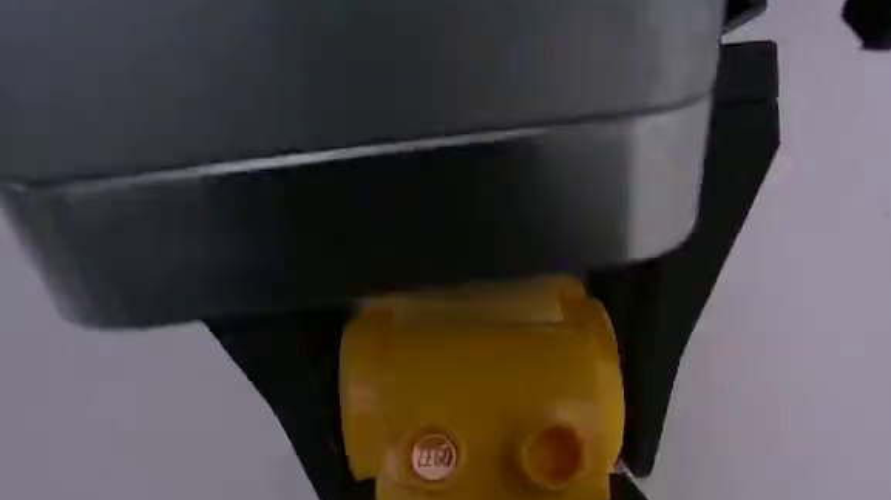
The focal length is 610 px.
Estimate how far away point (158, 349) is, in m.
0.146
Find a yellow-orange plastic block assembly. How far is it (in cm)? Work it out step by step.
Position in the image: (482, 391)
Edges: (351, 465), (613, 465)
Size in the image = 613 − 351 = 262 px
Physical size ≈ 3.6 cm
Depth = focal length × physical size ÷ size in the image = 610 × 3.6 ÷ 262 = 8.4 cm
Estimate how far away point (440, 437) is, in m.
0.082
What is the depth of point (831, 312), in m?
0.154
